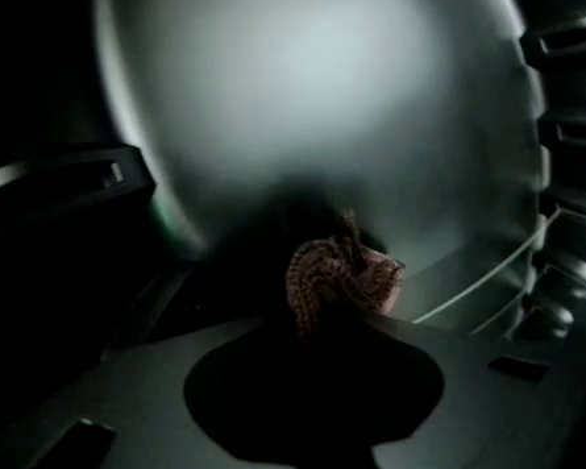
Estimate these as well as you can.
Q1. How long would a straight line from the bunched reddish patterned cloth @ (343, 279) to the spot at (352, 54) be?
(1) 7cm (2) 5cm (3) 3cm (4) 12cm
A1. 4

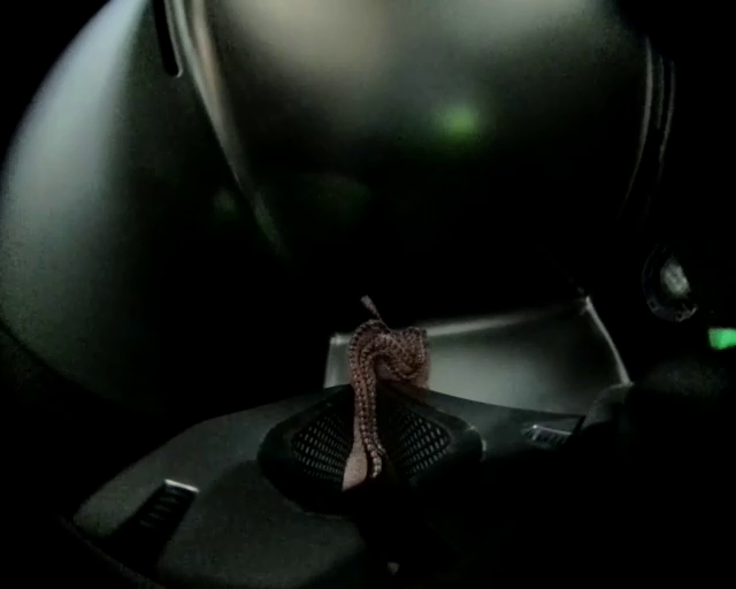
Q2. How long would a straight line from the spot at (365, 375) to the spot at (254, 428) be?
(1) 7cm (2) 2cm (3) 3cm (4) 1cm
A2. 1

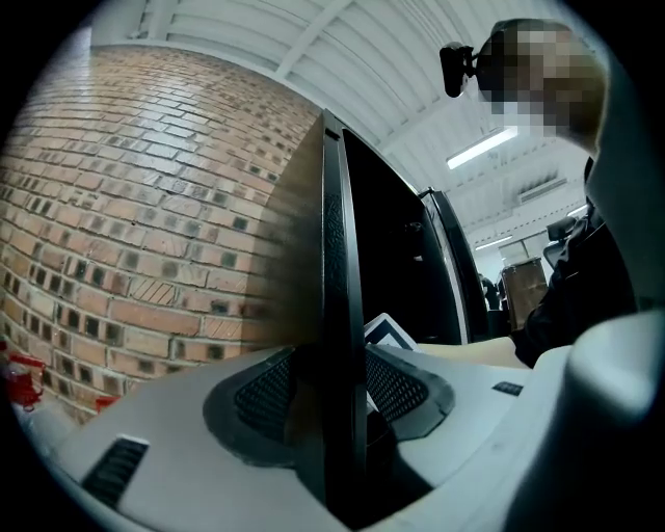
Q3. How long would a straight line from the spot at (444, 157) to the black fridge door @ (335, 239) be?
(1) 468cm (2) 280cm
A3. 2

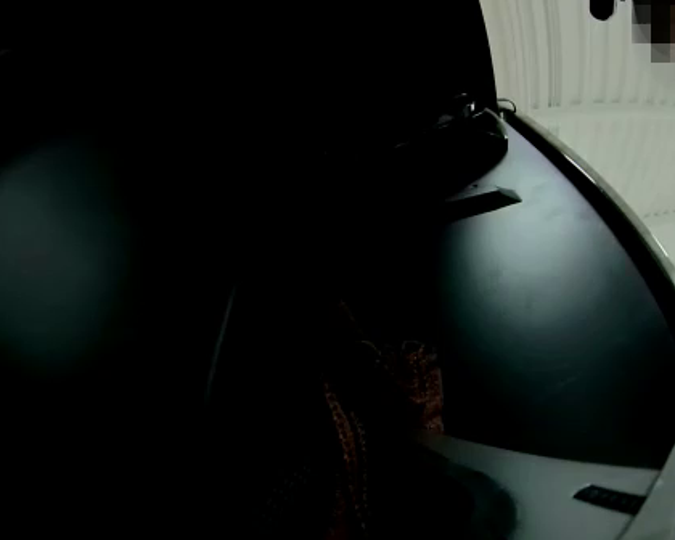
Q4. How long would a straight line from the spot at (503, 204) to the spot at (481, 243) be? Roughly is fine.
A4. 4cm

